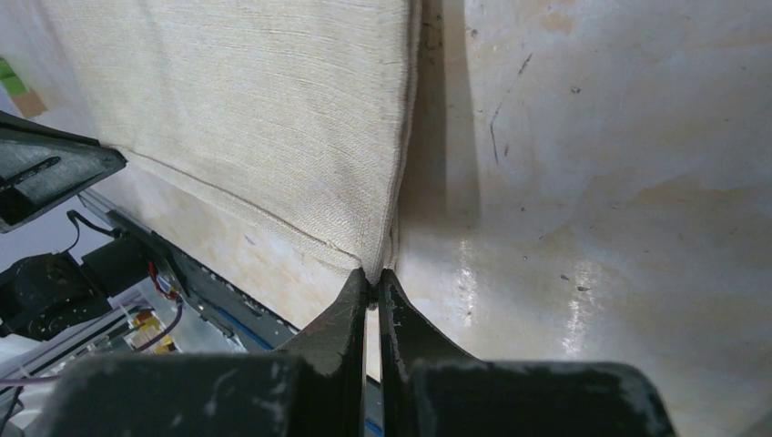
the cloth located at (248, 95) side relative to gripper (left/right):
Left
end effector approach offset of the cloth:
7.2 centimeters
